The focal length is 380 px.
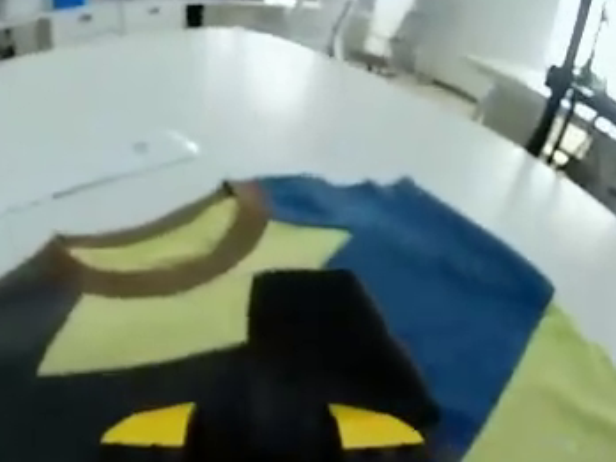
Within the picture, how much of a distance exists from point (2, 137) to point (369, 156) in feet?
1.146

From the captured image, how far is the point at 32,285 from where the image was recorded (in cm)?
14.4

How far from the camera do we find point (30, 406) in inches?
3.98

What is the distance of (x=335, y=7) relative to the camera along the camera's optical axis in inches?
80.77

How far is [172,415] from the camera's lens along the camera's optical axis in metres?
0.096

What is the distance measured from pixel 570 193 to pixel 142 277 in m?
0.497

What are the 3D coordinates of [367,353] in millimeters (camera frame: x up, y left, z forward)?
(-45, -23, 135)

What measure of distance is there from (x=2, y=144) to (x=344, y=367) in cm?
34.0

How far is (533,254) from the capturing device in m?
0.263

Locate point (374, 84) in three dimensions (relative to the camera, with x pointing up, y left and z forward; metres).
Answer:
(0.238, -0.113, 0.576)

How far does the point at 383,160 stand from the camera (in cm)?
33.2

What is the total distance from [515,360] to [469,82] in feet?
15.103

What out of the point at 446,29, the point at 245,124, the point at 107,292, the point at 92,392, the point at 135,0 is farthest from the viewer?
the point at 446,29

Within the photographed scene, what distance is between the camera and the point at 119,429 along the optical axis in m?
0.084

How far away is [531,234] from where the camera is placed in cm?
28.8

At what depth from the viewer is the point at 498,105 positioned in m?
1.687

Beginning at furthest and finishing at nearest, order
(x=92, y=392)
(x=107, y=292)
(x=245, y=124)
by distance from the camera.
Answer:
(x=245, y=124), (x=107, y=292), (x=92, y=392)

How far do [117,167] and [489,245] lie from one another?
0.880 feet

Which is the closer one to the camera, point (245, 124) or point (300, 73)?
point (245, 124)

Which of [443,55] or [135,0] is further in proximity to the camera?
[443,55]

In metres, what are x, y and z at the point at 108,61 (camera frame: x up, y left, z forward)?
(0.276, 0.305, 0.492)

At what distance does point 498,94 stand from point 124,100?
1.839m

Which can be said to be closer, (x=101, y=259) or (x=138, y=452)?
(x=138, y=452)
